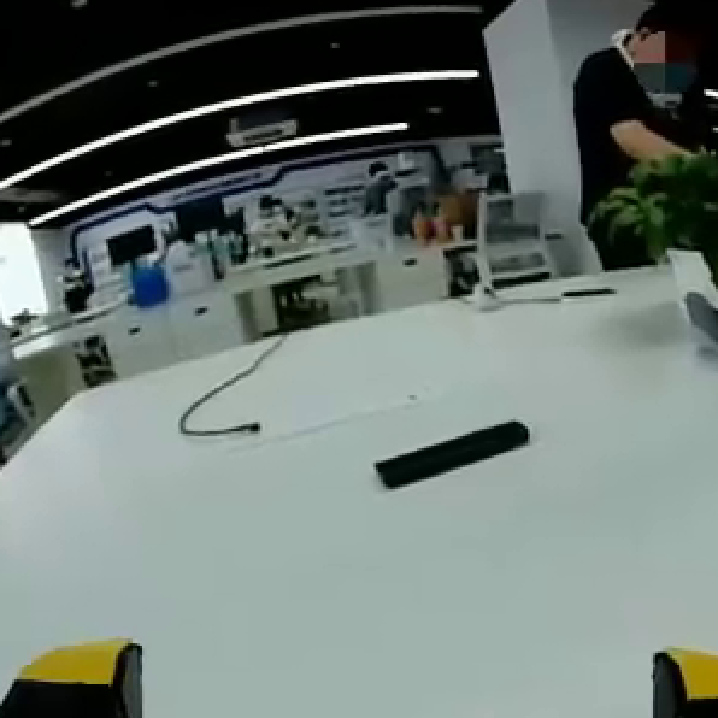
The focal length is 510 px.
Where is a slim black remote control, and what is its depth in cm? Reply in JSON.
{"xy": [451, 451], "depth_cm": 47.8}
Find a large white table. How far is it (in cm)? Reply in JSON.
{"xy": [403, 646], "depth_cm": 27.6}
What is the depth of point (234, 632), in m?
0.30
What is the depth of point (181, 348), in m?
2.59
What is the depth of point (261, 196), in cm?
489.3
